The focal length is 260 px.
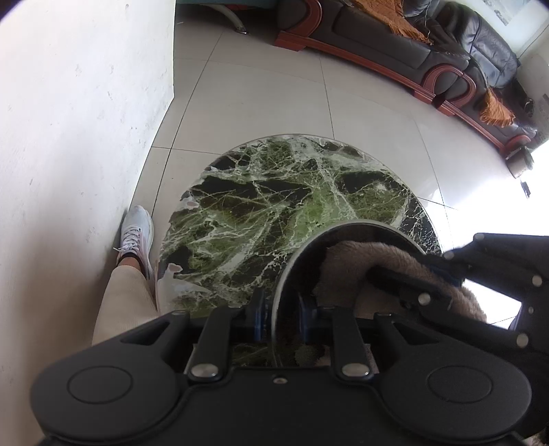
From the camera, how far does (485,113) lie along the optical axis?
1.31 m

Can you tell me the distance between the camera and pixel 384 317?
0.09m

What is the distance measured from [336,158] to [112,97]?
19.03 inches

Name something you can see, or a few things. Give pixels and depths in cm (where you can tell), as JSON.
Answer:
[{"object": "round green marble table", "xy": [274, 206], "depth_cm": 21.5}, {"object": "metal bowl", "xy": [295, 261]}, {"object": "cloth", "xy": [353, 261], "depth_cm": 15.5}]

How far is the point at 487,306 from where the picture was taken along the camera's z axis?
3.125 feet

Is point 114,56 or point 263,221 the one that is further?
point 114,56

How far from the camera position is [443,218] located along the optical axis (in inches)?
40.52

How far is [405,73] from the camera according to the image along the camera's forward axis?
1.28m

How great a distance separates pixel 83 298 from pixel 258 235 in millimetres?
473

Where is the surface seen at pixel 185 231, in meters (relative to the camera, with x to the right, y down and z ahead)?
(-0.073, -0.002, 0.186)

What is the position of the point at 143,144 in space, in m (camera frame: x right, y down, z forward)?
(-0.430, -0.280, 0.684)

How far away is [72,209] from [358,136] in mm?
1089

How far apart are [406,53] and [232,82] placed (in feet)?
3.50

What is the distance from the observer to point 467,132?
1.52 meters

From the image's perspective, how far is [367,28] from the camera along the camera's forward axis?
1.02 meters

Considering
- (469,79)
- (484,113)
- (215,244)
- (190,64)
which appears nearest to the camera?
(215,244)

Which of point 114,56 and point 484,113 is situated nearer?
point 114,56
